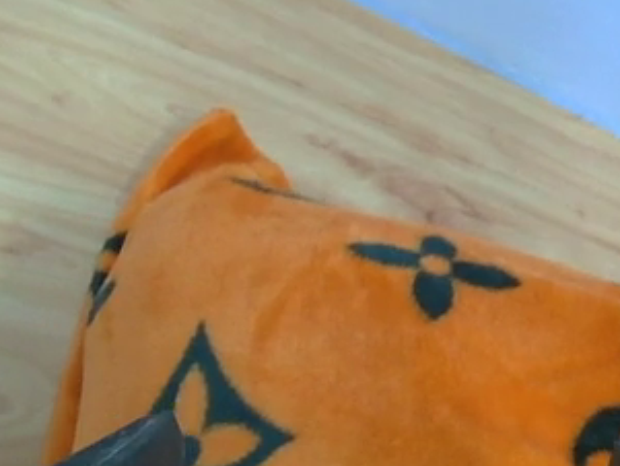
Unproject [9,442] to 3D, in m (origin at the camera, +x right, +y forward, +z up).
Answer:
(-0.121, 0.330, -0.085)

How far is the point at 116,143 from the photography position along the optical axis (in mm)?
425

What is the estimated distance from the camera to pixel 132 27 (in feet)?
1.532

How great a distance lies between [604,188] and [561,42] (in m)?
0.114

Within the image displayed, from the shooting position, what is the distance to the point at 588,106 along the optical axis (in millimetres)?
628

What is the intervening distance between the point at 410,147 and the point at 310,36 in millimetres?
94

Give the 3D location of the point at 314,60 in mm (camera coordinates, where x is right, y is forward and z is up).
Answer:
(4, 521, 105)

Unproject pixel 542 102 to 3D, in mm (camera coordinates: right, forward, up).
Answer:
(178, 618, 100)

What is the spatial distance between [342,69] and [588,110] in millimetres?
220

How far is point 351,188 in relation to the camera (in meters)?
0.484

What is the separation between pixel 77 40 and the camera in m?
0.445

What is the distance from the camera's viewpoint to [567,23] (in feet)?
1.861

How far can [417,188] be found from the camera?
0.509 m

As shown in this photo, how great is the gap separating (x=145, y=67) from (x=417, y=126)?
178 millimetres

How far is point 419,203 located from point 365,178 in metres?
0.039

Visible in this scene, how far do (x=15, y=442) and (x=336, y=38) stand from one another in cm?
32.7

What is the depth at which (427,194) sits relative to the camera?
512 millimetres

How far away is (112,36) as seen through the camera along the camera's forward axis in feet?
1.501
